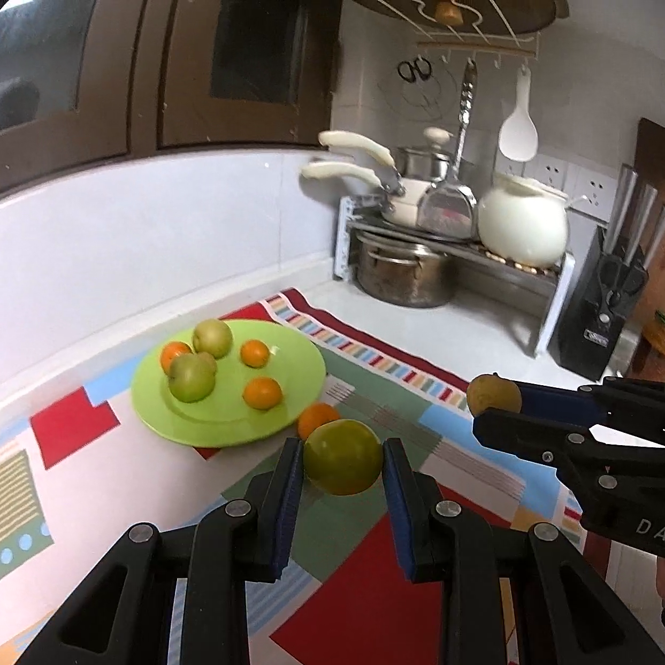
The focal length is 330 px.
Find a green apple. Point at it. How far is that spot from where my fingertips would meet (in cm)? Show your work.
Where the fingertips would meet: at (341, 448), depth ≈ 13.1 cm
Green apple: at (344, 458), depth ≈ 10.9 cm
Ahead = object depth - fingertip depth = 10.9 - 13.1 = -2.2 cm
Right of the fingertips ≈ 0.1 cm
Down from the fingertips ≈ -0.2 cm
Total distance = √(ahead² + right² + down²) = √((-2.2)² + 0.1² + (-0.2)²) = 2.2 cm
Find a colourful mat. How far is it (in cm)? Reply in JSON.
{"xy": [373, 605], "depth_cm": 17.9}
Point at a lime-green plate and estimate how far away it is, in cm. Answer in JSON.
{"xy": [293, 369], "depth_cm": 37.5}
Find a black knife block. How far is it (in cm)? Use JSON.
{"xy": [609, 300], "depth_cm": 34.8}
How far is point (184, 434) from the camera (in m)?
0.270
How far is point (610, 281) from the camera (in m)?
0.327
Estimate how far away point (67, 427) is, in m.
0.261
